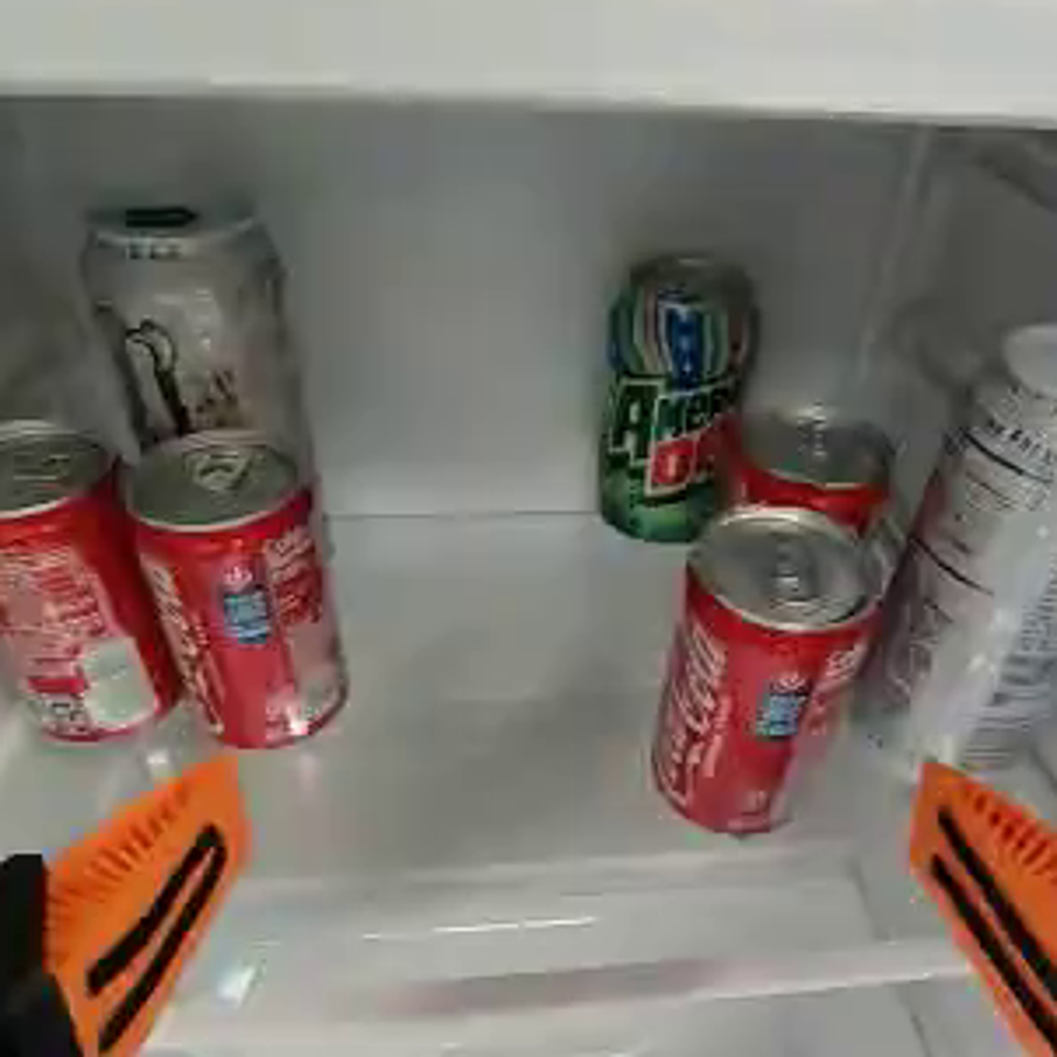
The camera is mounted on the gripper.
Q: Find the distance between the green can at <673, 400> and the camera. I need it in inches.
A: Roughly 14.2 in.
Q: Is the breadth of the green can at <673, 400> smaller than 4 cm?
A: no
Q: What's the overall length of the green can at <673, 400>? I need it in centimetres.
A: Roughly 13.0 cm at its longest.
